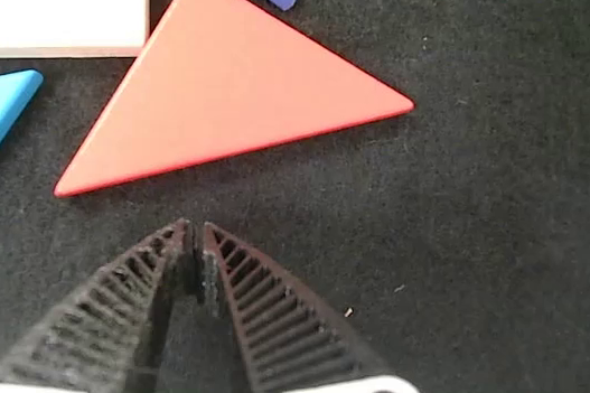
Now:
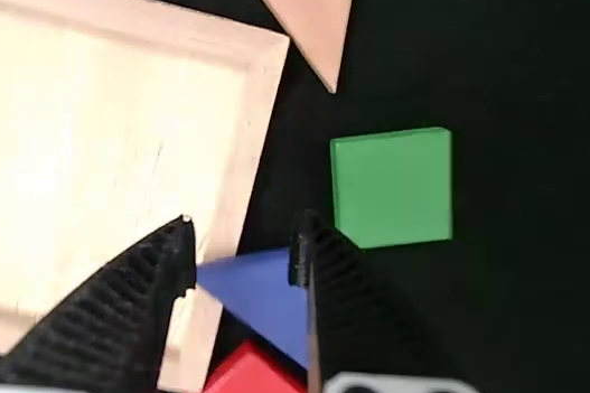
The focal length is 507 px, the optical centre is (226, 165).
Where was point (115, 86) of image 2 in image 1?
out of view
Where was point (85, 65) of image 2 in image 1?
out of view
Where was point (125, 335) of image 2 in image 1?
on the gripper
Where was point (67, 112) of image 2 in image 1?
out of view
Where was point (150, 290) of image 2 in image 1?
on the gripper
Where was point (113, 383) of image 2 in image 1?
on the gripper
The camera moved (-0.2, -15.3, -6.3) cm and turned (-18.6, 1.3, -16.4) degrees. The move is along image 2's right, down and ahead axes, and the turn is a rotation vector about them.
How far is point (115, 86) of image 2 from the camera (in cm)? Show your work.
In image 1: out of view, so can't triangulate
Estimated depth ≈ 15.7 cm
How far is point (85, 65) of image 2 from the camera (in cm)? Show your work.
In image 1: out of view, so can't triangulate
Estimated depth ≈ 15.6 cm
